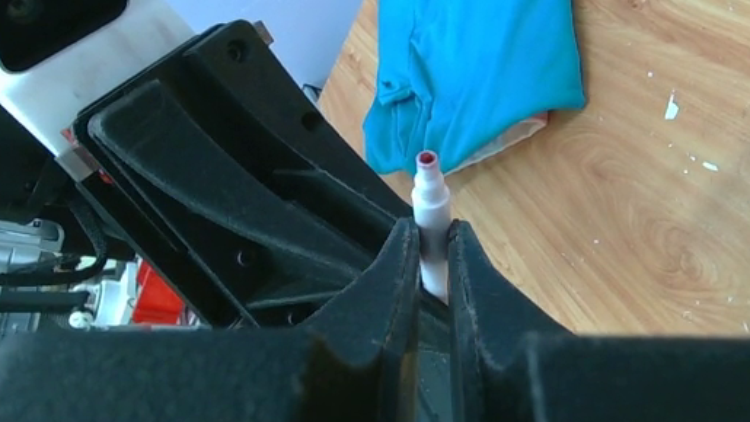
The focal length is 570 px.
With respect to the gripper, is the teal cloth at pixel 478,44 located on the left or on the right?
right
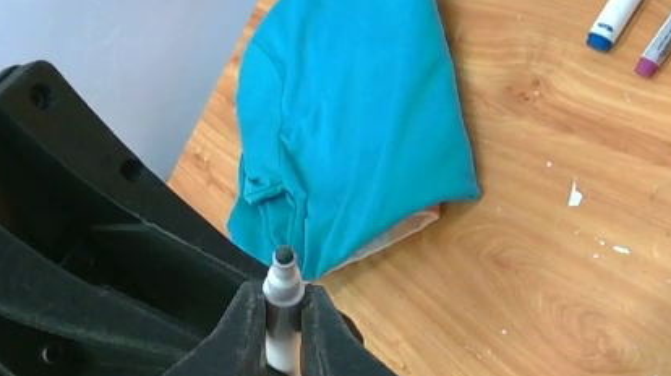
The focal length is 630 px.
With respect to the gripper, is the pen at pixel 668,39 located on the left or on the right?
right
